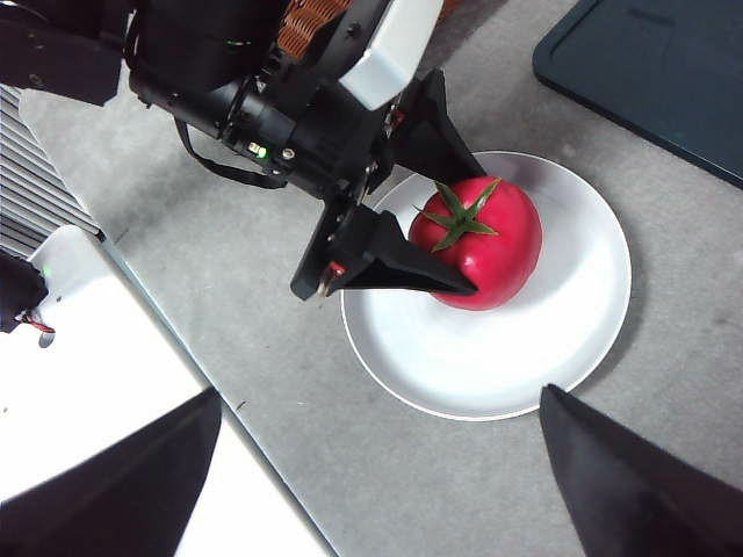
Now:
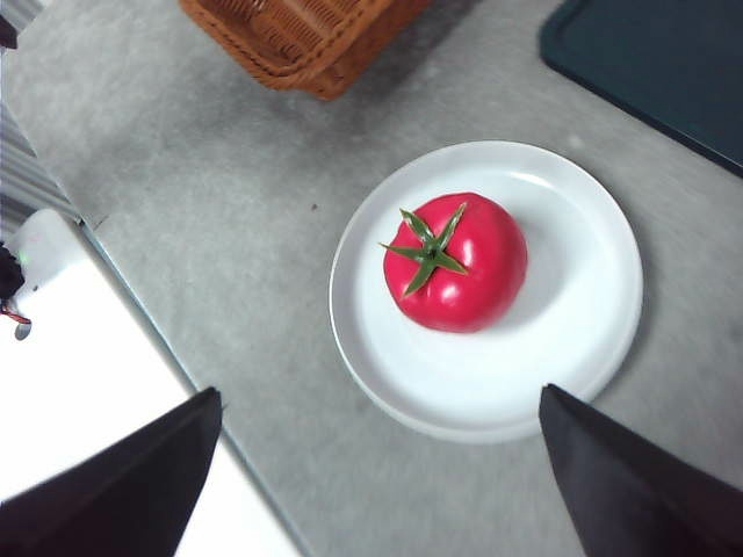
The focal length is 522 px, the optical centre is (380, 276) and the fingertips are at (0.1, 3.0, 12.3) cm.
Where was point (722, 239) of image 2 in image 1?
[707, 235]
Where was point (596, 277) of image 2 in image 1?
[592, 271]
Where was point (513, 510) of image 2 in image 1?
[517, 489]
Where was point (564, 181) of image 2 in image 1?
[561, 187]
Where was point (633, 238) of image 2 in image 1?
[624, 235]
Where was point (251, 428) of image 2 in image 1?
[268, 422]
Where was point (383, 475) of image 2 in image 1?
[395, 460]
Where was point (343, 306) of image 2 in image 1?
[353, 302]
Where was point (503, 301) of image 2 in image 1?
[519, 276]
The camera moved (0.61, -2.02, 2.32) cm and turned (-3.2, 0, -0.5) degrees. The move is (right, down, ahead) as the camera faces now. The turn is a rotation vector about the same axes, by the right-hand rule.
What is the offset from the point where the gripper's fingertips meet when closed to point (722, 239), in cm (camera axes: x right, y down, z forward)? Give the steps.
Same point in image 1: (707, 235)
Lens distortion: small
Without the rotation = (707, 235) rotated by (3.2, 0, 0.5) degrees = (709, 208)
Parallax in y = 208 - 239 = -31 px
Pixels from centre = 208 - 276 = -68 px
Depth = (focal length * move down - pixels from centre * move ahead) / parallax = (522 * (-2.02) - (-68) * 2.32) / (-31) = (-1054.44 - (-157.76)) / (-31) = -896.68 / (-31) = 28.9 cm
Right of the camera: about 18.8 cm
Down from the camera: about -2.0 cm
From the fingertips = (right, down, depth) - fingertips = (18.8, -2.0, 28.9) - (0.1, 3.0, 12.3) = (18.7, -5.0, 16.6) cm
Is that point where the fingertips would close? no
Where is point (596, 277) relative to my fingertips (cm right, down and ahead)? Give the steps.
Same point in image 1: (592, 271)
Lens distortion: small
Without the rotation = (592, 271) rotated by (3.2, 0, 0.5) degrees = (593, 244)
Parallax in y = 244 - 277 = -33 px
Pixels from centre = 244 - 276 = -32 px
Depth = (focal length * move down - pixels from centre * move ahead) / parallax = (522 * (-2.02) - (-32) * 2.32) / (-33) = (-1054.44 - (-74.24)) / (-33) = -980.2 / (-33) = 29.7 cm
Right of the camera: about 12.1 cm
Down from the camera: about 0.1 cm
From the fingertips = (right, down, depth) - fingertips = (12.1, 0.1, 29.7) - (0.1, 3.0, 12.3) = (12.0, -2.9, 17.4) cm
Is that point where the fingertips would close? no
